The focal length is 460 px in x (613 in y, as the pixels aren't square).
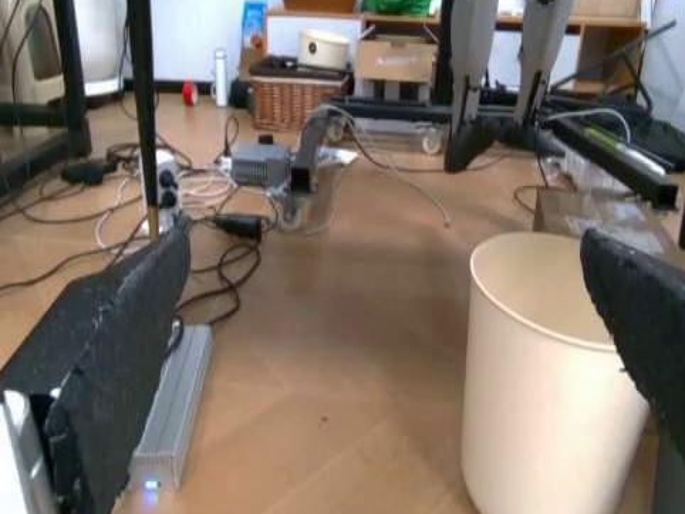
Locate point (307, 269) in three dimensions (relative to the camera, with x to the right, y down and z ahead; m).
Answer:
(-0.083, 0.021, 1.128)

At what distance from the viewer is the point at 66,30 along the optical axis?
159.4 centimetres

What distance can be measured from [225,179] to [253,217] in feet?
1.198

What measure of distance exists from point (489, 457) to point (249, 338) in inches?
19.87

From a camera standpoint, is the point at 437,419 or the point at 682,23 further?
the point at 682,23

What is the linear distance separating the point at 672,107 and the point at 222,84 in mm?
2166

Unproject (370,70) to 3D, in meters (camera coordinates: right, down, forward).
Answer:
(0.126, -0.622, 2.014)

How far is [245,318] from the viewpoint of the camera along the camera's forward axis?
0.962 meters

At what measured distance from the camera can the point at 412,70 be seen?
1983mm

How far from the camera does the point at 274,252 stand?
1.192 m

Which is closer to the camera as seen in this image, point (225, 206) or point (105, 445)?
point (105, 445)

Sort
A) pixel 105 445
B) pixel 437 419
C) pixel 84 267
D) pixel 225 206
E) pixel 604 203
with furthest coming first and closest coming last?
pixel 225 206
pixel 84 267
pixel 604 203
pixel 437 419
pixel 105 445

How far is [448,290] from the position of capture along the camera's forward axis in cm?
108.3

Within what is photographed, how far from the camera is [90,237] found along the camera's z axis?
121.6cm

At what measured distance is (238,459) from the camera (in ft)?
2.243

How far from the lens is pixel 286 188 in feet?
4.050

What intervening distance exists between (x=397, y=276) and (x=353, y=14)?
56.96 inches

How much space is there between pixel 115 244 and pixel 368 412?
0.785 m

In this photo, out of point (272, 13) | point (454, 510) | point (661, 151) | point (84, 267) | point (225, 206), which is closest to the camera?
point (454, 510)

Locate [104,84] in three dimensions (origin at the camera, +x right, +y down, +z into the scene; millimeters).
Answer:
(-1236, -674, 2345)

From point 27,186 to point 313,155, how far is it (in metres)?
0.941

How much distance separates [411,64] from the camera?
6.537 feet

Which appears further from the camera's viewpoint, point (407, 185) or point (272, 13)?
point (272, 13)
